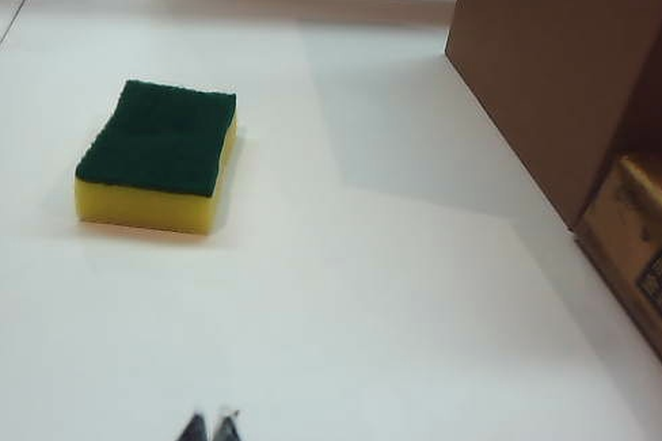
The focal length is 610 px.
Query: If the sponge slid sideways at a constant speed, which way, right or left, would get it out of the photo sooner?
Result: Left.
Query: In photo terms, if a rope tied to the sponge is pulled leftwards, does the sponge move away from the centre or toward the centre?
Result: Away from the centre.
